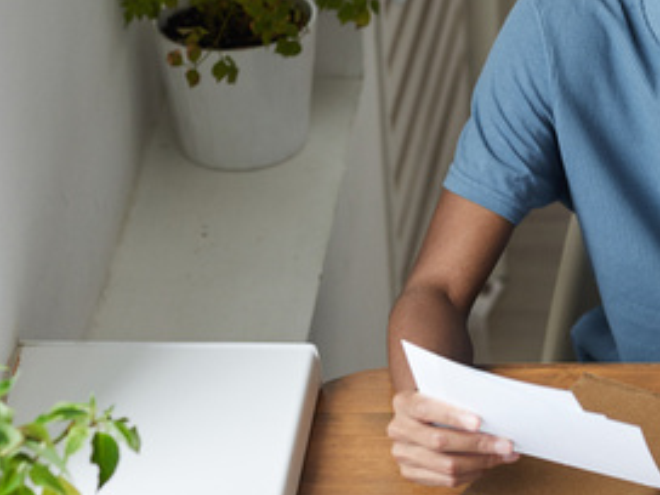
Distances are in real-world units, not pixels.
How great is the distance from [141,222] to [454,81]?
1.81 metres

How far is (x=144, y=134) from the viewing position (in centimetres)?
245

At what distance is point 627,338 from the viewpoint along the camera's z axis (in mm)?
2108

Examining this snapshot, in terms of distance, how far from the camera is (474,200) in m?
1.99

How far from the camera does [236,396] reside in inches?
69.2

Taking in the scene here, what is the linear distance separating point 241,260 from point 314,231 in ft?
0.32

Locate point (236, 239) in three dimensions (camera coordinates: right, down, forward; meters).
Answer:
(-0.10, -0.01, 2.25)

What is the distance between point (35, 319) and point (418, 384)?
0.42 meters

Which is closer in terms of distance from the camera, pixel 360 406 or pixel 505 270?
pixel 360 406

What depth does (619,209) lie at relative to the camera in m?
2.01

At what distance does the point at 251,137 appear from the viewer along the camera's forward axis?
2.35 meters

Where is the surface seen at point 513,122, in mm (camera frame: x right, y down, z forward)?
(177, -121, 1990)

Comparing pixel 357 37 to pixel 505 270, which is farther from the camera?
pixel 505 270

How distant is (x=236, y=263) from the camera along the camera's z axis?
220 cm

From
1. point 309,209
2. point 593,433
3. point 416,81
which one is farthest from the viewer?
point 416,81

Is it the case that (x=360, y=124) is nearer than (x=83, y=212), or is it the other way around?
(x=83, y=212)

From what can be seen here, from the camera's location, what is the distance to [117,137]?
7.45 ft

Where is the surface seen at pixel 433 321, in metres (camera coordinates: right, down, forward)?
(0.09, 0.07, 1.88)

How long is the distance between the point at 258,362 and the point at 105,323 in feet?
1.12

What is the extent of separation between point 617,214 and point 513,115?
0.47ft

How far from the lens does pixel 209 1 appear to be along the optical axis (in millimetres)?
2302

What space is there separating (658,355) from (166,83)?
665mm

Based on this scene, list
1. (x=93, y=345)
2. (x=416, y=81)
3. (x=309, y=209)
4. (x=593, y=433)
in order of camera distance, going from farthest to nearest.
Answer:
(x=416, y=81) → (x=309, y=209) → (x=93, y=345) → (x=593, y=433)
